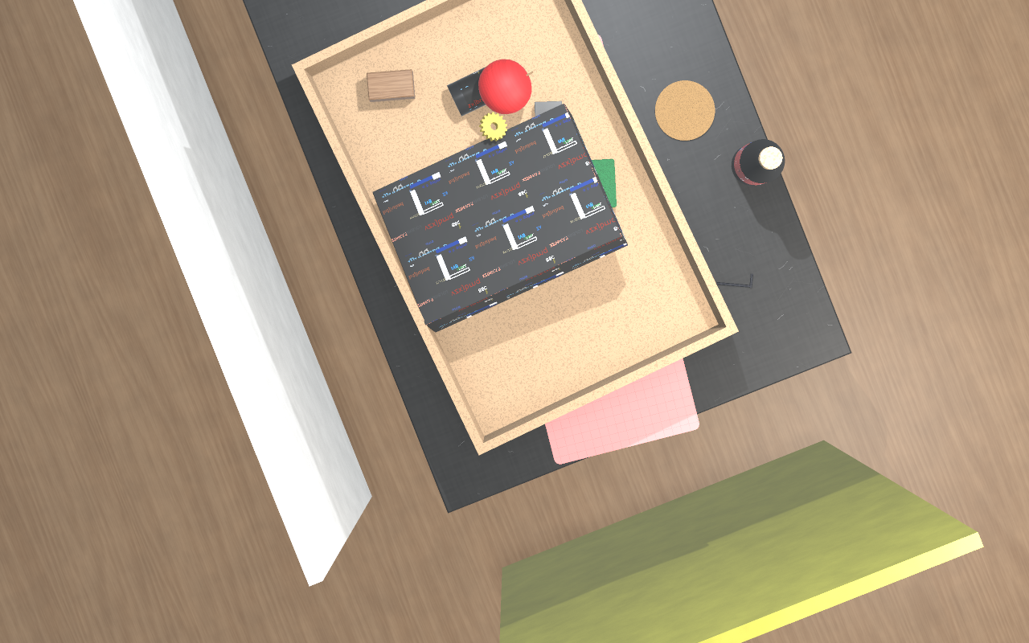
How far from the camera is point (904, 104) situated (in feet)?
13.259

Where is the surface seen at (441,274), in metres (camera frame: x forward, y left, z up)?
(3.016, 0.101, 0.065)

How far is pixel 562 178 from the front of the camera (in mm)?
3006

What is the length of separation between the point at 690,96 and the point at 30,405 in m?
1.570

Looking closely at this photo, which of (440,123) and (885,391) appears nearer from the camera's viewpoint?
(440,123)

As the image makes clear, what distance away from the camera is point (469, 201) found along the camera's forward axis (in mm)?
3028

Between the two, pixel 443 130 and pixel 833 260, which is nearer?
pixel 443 130

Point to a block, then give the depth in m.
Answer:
[391,85], 3.068 m

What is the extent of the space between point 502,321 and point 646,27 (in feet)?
1.543

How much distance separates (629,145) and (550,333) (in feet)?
0.963

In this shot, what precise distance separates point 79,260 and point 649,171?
4.664ft

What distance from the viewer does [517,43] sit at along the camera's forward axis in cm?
311.3

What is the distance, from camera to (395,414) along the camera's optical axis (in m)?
4.059

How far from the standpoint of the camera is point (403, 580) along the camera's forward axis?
406.8cm

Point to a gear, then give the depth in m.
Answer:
[488, 129], 3.020 m

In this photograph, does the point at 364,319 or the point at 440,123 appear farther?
the point at 364,319

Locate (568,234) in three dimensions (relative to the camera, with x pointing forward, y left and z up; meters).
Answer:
(2.988, -0.075, 0.120)

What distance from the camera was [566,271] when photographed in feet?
9.925

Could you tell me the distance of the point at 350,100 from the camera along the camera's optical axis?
311.6 cm
